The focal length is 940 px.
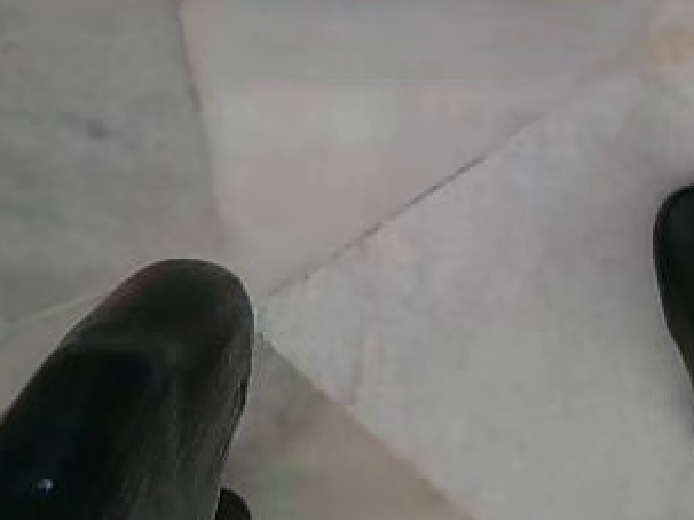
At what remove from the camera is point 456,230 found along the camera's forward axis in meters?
0.637

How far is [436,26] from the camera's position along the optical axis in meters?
0.619

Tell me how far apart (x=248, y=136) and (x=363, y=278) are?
0.129m

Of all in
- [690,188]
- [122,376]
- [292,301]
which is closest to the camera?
[122,376]

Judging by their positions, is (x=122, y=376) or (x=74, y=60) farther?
(x=74, y=60)

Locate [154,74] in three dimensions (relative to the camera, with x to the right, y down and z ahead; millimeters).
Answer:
(-135, -133, 680)

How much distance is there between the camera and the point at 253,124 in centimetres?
66.6

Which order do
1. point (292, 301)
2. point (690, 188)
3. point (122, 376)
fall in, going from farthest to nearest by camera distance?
point (292, 301), point (690, 188), point (122, 376)

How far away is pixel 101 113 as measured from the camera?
0.697 metres

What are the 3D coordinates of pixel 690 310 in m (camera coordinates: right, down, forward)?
(0.213, 0.031, 0.556)

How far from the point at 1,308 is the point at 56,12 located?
0.228 meters

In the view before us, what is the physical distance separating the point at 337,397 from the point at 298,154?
176mm

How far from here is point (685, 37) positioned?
57.6 centimetres

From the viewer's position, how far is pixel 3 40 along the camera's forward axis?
71.1 cm

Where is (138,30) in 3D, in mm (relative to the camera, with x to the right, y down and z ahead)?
(-146, -164, 678)

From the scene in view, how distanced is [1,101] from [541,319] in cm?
42.8

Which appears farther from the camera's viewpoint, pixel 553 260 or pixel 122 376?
pixel 553 260

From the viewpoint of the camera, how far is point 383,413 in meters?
0.670

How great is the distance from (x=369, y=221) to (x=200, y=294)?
0.560 m

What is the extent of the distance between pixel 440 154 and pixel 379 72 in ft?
0.232

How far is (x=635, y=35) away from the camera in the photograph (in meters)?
0.585

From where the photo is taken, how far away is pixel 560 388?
631 mm

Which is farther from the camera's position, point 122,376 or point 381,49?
point 381,49
